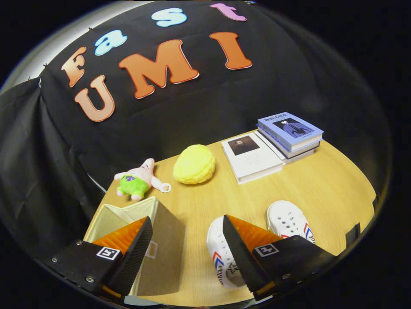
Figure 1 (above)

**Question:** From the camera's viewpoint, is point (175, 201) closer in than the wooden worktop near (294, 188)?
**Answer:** no

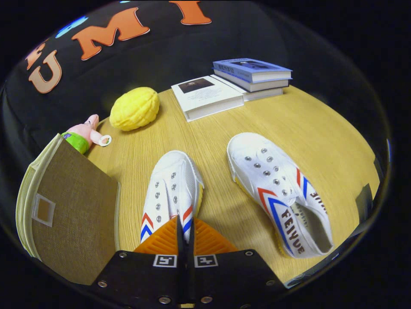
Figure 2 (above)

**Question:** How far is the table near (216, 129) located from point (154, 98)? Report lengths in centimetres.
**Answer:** 20.5 cm

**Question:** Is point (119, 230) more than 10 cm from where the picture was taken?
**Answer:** yes

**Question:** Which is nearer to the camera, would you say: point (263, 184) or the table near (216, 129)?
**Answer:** point (263, 184)

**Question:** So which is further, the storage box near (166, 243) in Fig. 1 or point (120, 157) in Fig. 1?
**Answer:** point (120, 157) in Fig. 1

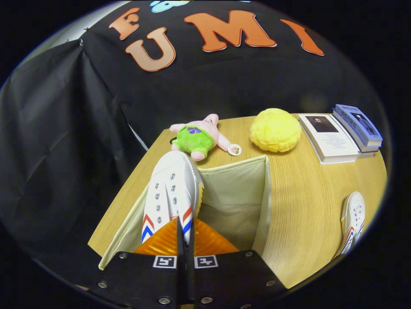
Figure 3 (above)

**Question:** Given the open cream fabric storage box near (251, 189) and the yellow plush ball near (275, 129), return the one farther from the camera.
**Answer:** the yellow plush ball

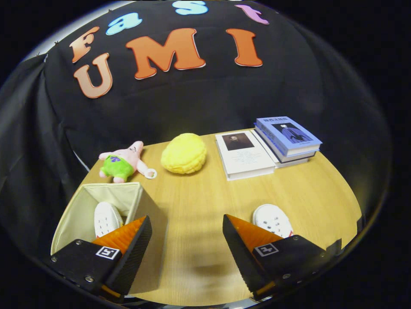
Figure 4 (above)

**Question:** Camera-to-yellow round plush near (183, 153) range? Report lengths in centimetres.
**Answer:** 43.6 cm

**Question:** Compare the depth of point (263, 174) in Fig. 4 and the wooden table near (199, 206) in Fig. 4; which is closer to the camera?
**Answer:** the wooden table near (199, 206) in Fig. 4

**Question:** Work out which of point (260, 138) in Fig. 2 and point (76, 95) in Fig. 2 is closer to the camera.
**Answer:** point (260, 138) in Fig. 2

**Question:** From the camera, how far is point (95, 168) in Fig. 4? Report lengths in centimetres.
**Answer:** 58.5 cm

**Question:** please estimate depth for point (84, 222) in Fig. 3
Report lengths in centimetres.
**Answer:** 50.5 cm

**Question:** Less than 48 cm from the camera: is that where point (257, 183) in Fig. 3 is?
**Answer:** yes

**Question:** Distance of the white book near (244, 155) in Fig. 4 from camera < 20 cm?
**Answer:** no

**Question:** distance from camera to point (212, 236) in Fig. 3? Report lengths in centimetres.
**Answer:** 9.8 cm

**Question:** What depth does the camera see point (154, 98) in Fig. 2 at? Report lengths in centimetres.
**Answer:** 34.8 cm

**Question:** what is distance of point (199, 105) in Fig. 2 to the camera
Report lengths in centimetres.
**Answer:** 33.1 cm

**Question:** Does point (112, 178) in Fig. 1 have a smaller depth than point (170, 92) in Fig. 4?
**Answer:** no

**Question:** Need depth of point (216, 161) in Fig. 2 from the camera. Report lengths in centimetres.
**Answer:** 25.2 cm

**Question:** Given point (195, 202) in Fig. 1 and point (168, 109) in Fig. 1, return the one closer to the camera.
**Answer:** point (195, 202) in Fig. 1

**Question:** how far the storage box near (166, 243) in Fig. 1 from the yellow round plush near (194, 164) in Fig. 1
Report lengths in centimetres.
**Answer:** 29.4 cm

